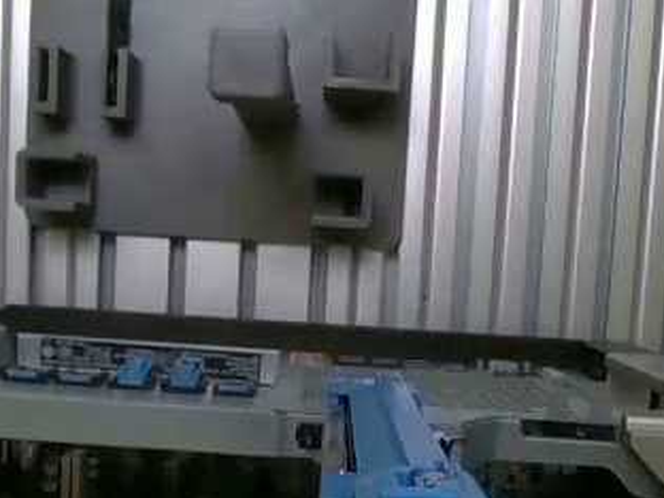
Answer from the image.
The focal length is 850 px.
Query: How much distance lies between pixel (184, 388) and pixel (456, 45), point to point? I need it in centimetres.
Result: 25.2 centimetres
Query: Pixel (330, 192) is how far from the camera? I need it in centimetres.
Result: 43.7 centimetres
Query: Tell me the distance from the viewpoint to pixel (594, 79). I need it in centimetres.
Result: 46.7 centimetres
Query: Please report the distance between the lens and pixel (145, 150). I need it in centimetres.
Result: 45.6 centimetres
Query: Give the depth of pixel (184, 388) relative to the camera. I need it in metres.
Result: 0.317 metres
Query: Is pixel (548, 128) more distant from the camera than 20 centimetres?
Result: yes
